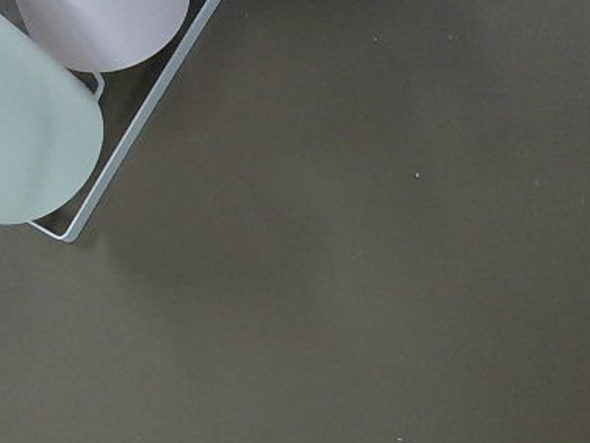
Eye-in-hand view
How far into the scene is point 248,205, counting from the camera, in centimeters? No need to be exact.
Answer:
Approx. 38 cm
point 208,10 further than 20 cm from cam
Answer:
Yes
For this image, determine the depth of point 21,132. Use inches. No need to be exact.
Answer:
Approx. 10 in
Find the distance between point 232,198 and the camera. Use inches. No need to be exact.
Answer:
Approx. 15 in
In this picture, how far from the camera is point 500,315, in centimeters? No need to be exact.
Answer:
Approx. 37 cm
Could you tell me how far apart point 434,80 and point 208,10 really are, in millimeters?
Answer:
Approx. 127 mm
